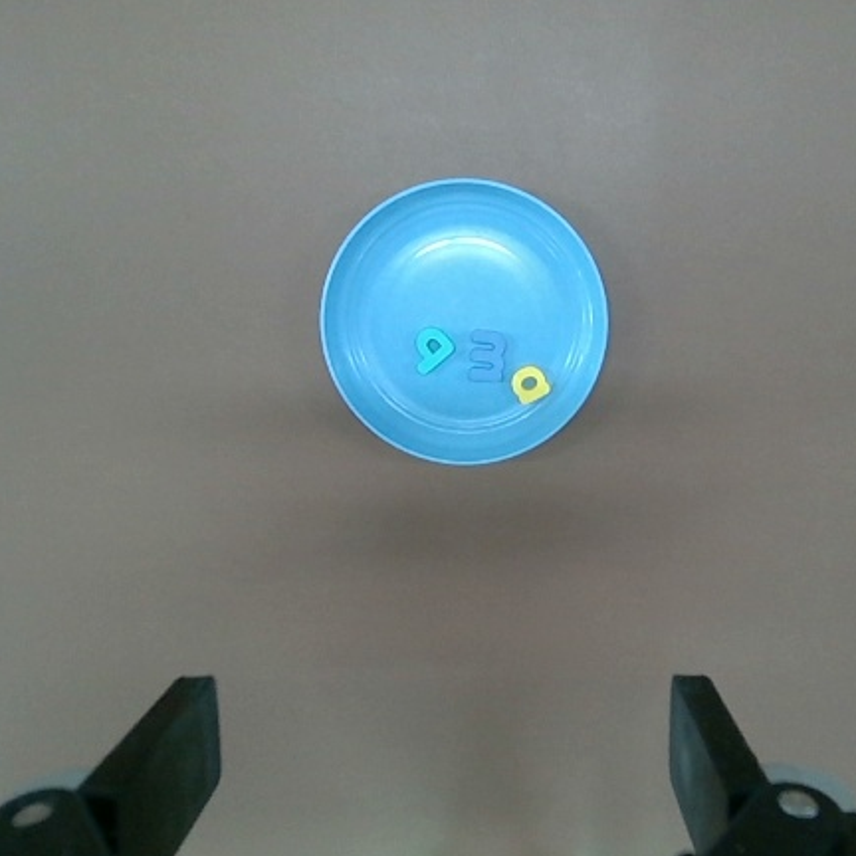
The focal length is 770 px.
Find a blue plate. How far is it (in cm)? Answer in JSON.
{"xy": [464, 306], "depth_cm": 54.5}
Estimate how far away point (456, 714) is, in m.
0.621
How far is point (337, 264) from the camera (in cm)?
51.7
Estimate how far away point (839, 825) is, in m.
0.100
